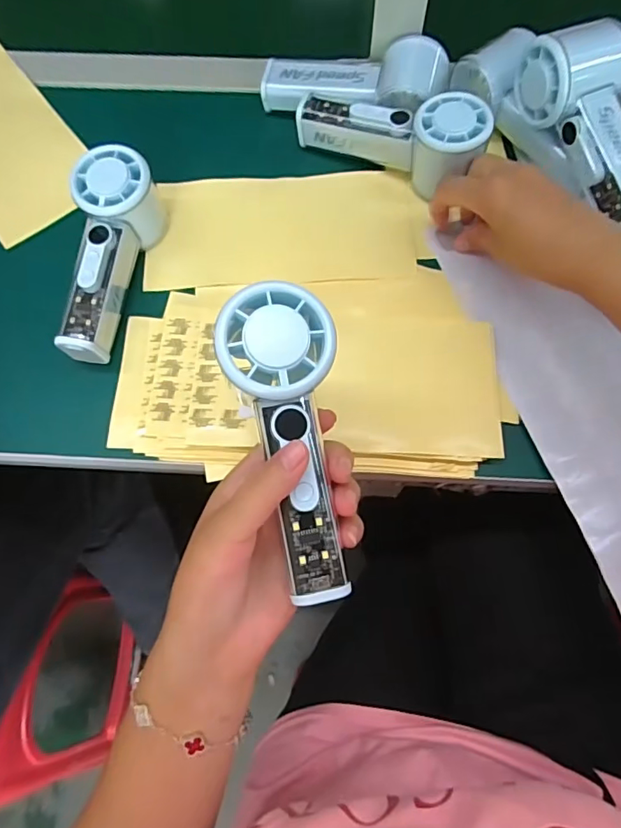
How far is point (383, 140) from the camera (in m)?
0.39
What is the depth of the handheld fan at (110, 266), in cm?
37.9
